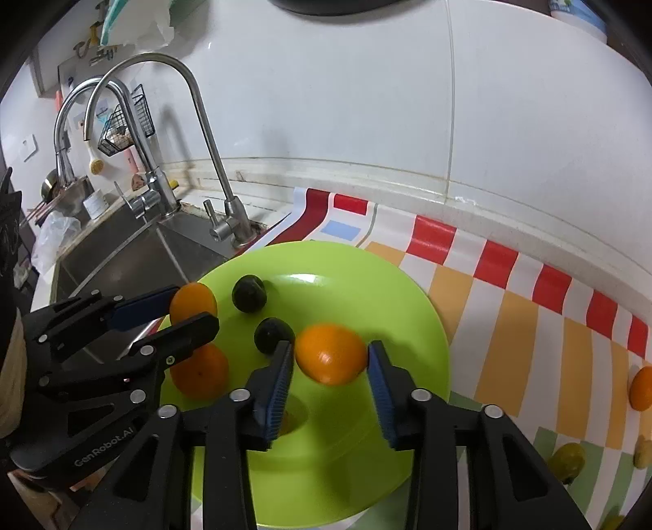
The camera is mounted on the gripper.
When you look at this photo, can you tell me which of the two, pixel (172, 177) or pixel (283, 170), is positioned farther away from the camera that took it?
pixel (172, 177)
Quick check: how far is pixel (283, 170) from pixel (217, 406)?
12 in
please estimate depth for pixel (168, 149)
18 in
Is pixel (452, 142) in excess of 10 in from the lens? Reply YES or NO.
NO
